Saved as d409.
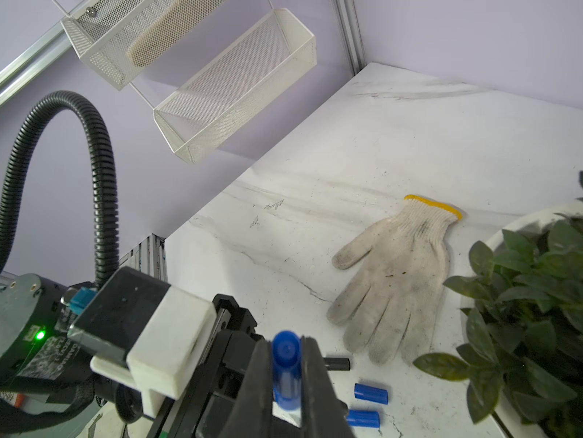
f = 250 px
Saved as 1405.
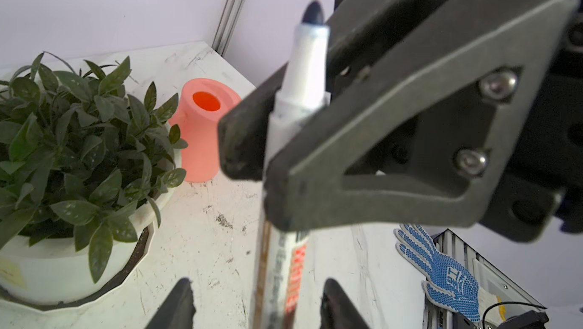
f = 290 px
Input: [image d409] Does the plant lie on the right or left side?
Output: Right
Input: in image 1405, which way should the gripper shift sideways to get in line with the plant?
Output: Left
